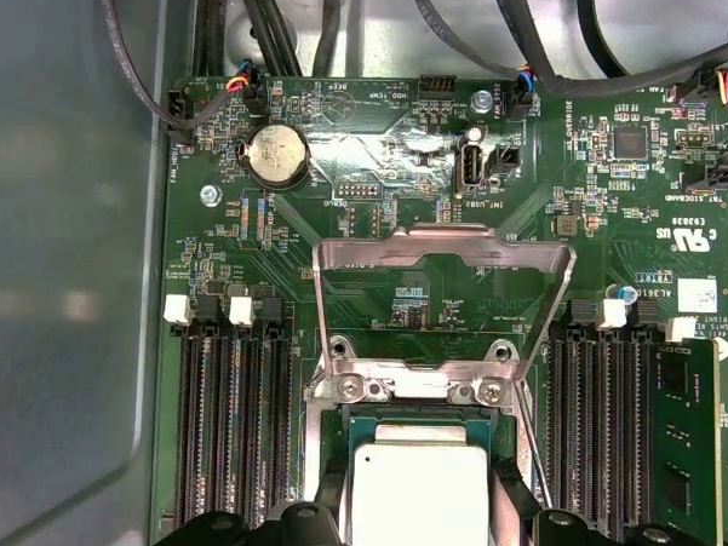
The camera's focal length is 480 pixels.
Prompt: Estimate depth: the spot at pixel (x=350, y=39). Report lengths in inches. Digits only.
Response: 7.4

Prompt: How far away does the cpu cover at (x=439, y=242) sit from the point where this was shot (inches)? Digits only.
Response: 4.2

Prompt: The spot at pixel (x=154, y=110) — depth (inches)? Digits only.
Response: 5.8

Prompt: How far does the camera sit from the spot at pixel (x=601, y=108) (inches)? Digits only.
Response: 6.7

